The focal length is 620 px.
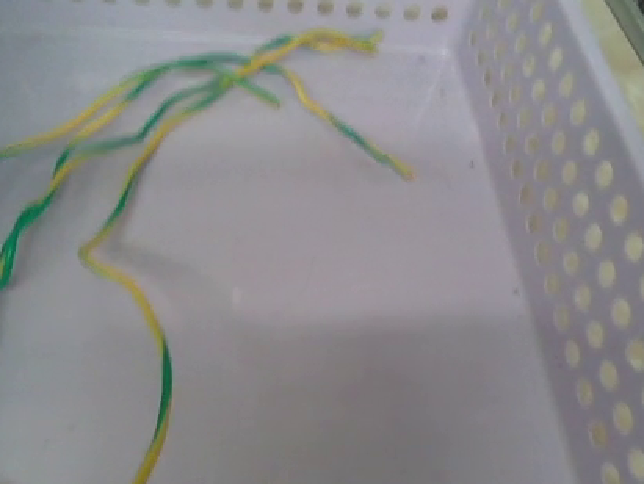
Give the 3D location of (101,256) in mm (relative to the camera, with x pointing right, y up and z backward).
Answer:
(-86, -6, -241)

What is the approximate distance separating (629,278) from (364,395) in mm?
97

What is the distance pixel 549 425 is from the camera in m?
0.22

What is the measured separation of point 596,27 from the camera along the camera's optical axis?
15.04 inches

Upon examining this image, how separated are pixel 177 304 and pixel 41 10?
171 mm

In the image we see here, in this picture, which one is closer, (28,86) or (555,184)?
(555,184)

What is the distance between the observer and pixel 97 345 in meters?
0.22

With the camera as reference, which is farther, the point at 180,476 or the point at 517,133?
the point at 517,133

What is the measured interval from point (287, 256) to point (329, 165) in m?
0.05

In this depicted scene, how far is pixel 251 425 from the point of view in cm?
20.8

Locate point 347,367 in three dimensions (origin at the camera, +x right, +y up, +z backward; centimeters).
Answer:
(0.9, -4.6, -22.5)

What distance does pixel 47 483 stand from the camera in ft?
0.62

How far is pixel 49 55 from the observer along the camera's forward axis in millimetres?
301

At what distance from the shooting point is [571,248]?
221mm

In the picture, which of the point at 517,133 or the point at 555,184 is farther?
the point at 517,133

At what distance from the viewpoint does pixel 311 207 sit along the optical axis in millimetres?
266

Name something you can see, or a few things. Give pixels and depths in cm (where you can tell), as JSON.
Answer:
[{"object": "lilac basket", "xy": [568, 267], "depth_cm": 22.3}, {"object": "cables", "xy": [163, 378]}]
